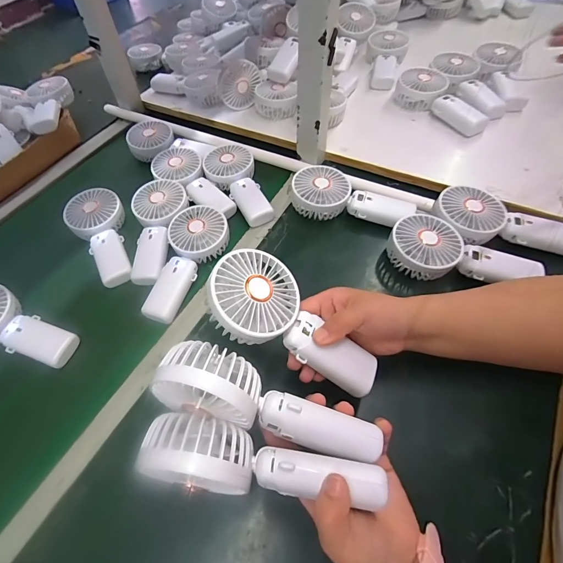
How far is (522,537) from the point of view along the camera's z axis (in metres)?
0.33

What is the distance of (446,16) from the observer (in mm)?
847

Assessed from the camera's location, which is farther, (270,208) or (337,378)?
(270,208)

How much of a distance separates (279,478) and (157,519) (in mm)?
164

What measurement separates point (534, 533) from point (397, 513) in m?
0.15

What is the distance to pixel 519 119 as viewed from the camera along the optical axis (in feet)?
1.99

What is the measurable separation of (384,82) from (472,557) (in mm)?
724

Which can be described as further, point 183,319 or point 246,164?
point 246,164

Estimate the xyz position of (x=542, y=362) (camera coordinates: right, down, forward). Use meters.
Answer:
(0.265, 0.080, 0.379)

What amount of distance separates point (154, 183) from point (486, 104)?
57.5 centimetres

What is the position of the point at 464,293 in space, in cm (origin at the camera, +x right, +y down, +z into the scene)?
(19.0, 1.0, 37.8)

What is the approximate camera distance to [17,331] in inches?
16.09

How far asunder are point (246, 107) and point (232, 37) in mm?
245

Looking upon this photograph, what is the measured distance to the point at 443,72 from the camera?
640 mm

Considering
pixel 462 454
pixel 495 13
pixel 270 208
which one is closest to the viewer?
pixel 462 454

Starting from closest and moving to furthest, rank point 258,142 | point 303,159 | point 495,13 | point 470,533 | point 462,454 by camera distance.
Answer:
point 470,533 → point 462,454 → point 303,159 → point 258,142 → point 495,13

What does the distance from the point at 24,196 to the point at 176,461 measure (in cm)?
60.0

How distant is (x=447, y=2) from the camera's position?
2.656 feet

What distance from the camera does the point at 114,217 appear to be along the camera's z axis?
1.682ft

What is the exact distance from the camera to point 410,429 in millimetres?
379

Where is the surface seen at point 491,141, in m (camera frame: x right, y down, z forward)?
(0.345, -0.236, 0.590)

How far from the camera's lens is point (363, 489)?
9.99 inches
